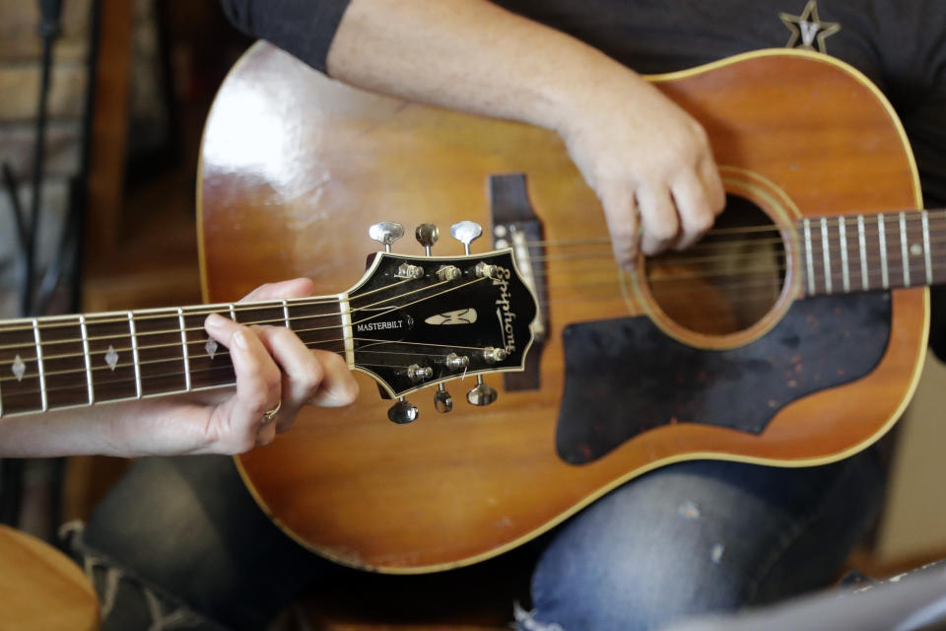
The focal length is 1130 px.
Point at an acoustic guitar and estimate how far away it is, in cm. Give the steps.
Pixel: (600, 327)
Endpoints: (210, 298), (943, 274)
Size in pixels = sqrt((943 - 210)^2 + (298 - 274)^2) = 733 px
True size ≈ 51.3 cm
Distance from the camera = focal length * true size / size in pixels = 1130 * 51.3 / 733 = 79.1 cm
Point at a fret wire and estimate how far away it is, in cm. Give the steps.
Pixel: (40, 366)
Endpoints: (34, 317), (44, 411)
Size in pixels = sqrt((44 - 34)^2 + (411 - 317)^2) = 95 px
True size ≈ 5.0 cm
Distance from the camera = focal length * true size / size in pixels = 1130 * 5.0 / 95 = 59.5 cm
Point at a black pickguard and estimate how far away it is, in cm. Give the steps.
Pixel: (709, 380)
Endpoints: (562, 403), (887, 332)
Size in pixels = sqrt((887 - 562)^2 + (403 - 332)^2) = 333 px
True size ≈ 23.8 cm
Distance from the camera = focal length * true size / size in pixels = 1130 * 23.8 / 333 = 80.8 cm
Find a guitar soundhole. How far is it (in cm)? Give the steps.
Pixel: (722, 273)
Endpoints: (669, 316), (777, 230)
Size in pixels = sqrt((777 - 669)^2 + (316 - 230)^2) = 138 px
True size ≈ 10.3 cm
Distance from the camera = focal length * true size / size in pixels = 1130 * 10.3 / 138 = 84.3 cm
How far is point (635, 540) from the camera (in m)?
0.779
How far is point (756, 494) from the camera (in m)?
0.813
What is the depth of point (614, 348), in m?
0.797
